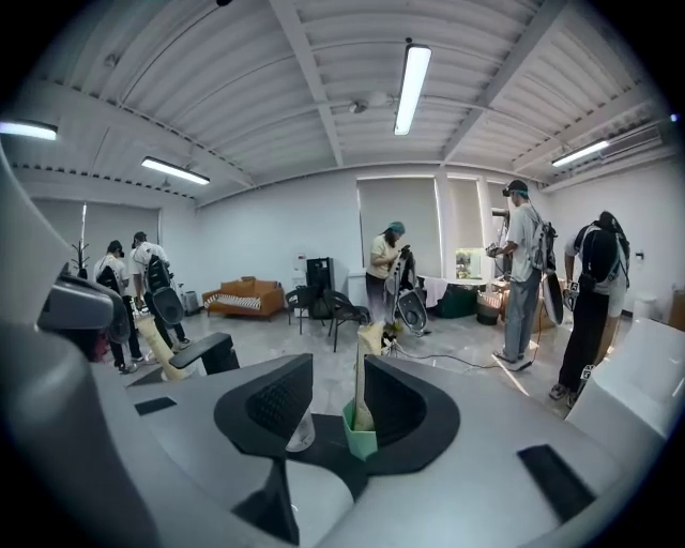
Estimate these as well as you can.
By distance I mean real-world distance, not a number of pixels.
Work out how far pixel (426, 214) is from pixel (444, 157).
Answer:
Approx. 1.07 meters.
Work out how far pixel (259, 350) is from pixel (334, 211).
Answer:
Approx. 2.51 meters.
Work out how far pixel (199, 311) is from pixel (350, 277).
Answer:
Approx. 3.68 meters.
Estimate the extra distance from the camera to pixel (199, 311) compared with pixel (259, 350).
Answer:
Approx. 1.36 meters.
Distance of pixel (426, 214) from the lens?
Answer:
Approx. 2.70 meters.
Are the camera and pixel (350, 277) more than 1 meter apart?
Answer:
Yep.
What's the depth of pixel (334, 211) in this frame?
Answer:
Approx. 2.84 meters.
